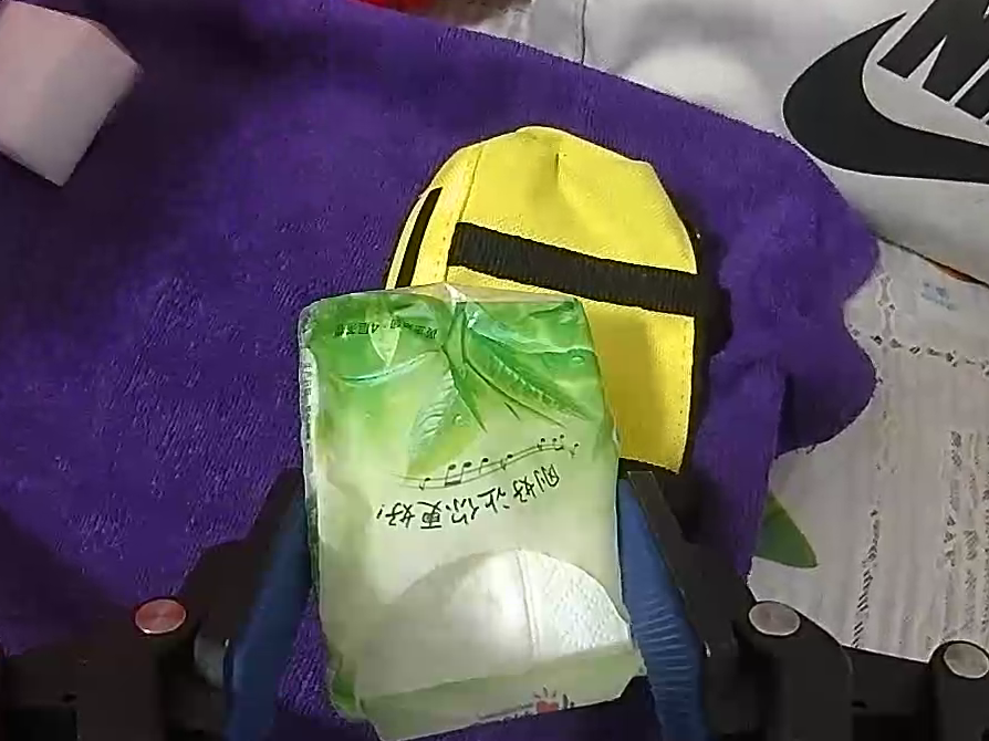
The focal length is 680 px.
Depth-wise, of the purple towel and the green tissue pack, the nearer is the green tissue pack.
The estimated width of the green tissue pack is 5.1 cm.
